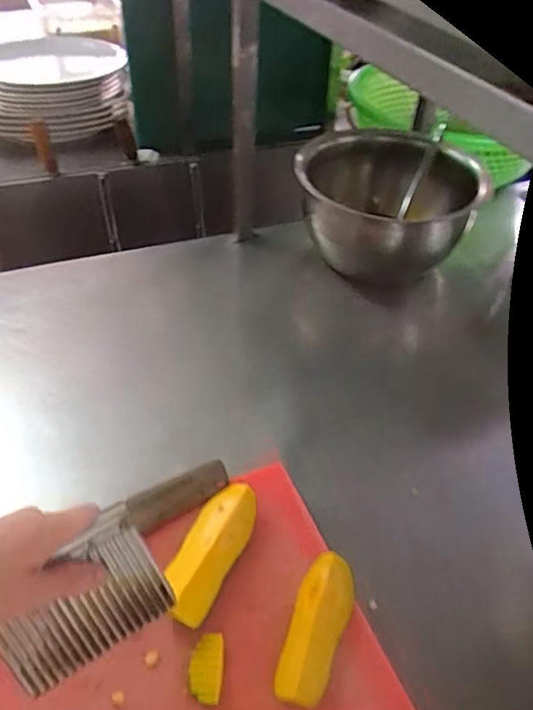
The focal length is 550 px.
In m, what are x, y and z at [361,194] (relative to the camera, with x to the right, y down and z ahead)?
(0.202, -0.342, 1.165)

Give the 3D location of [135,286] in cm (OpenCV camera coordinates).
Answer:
(-23.1, -12.0, 96.3)

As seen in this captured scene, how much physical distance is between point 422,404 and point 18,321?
2.065 feet

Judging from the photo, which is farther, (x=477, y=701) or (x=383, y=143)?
(x=383, y=143)

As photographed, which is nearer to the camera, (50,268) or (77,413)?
(77,413)

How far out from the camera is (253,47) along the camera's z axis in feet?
3.41

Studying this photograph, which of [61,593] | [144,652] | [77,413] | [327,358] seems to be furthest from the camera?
[327,358]

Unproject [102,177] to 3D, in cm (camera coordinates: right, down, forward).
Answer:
(-39.5, -43.0, 132.1)

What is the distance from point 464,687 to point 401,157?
3.139ft

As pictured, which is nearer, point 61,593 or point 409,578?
point 61,593

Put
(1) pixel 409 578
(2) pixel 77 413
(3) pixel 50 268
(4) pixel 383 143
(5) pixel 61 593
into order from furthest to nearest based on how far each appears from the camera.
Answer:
(4) pixel 383 143 → (3) pixel 50 268 → (2) pixel 77 413 → (1) pixel 409 578 → (5) pixel 61 593

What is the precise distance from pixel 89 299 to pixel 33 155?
0.71 meters

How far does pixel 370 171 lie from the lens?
1.14 metres

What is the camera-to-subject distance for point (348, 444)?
0.71 meters

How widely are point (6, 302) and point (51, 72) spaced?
1.27 meters

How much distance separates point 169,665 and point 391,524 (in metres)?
0.29

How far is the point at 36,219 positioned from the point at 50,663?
3.518ft

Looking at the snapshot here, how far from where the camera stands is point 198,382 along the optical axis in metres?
0.83

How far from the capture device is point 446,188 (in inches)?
41.78

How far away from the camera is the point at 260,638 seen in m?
0.50

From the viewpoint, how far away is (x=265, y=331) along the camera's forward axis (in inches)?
37.56

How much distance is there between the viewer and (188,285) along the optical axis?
3.275 feet

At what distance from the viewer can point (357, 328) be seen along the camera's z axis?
0.92 metres
